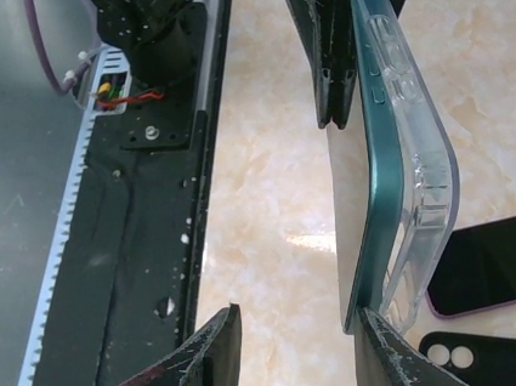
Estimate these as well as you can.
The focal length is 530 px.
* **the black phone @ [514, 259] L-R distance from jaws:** Right 16.7 cm
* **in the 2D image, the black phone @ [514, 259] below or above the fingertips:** Above
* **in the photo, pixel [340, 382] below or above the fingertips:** Below
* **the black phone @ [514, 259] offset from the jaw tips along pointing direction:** 18.6 cm
